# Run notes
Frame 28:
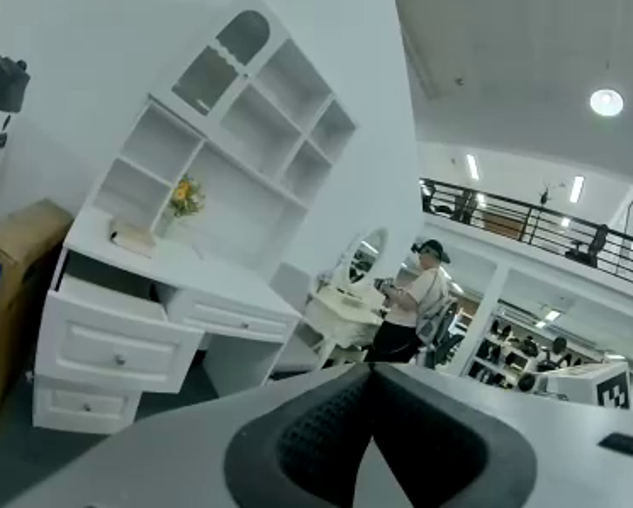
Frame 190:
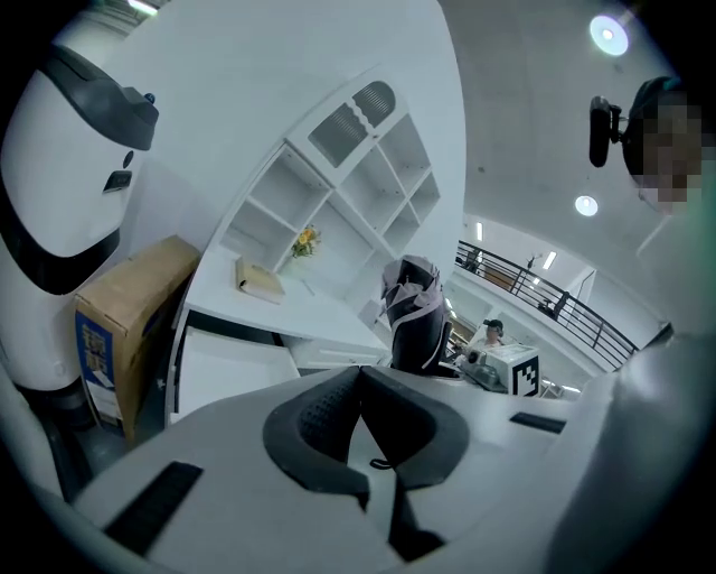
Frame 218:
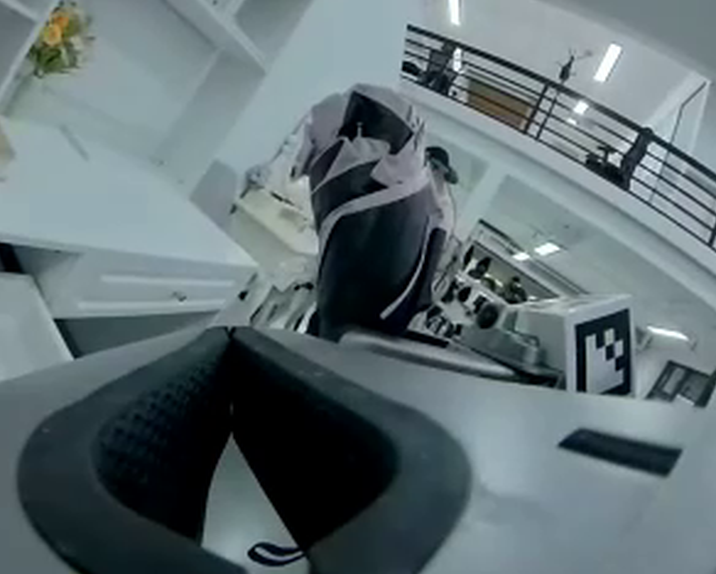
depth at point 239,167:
5.8 feet
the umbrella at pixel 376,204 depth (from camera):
0.7 feet
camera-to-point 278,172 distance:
6.6 feet
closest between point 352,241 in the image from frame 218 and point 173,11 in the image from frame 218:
point 352,241 in the image from frame 218
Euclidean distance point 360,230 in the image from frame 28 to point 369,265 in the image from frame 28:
1.6 feet
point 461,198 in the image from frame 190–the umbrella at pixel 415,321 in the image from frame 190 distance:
8.5 feet
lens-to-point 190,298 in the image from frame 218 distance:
3.0 feet
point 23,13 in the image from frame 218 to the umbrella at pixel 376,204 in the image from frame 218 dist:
2.5 feet
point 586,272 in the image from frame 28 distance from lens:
9.7 feet
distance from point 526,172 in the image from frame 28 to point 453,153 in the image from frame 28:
5.7 feet
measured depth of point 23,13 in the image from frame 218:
1.2 feet
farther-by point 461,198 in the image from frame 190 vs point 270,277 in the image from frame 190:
4.4 feet
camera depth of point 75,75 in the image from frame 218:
2.3 feet
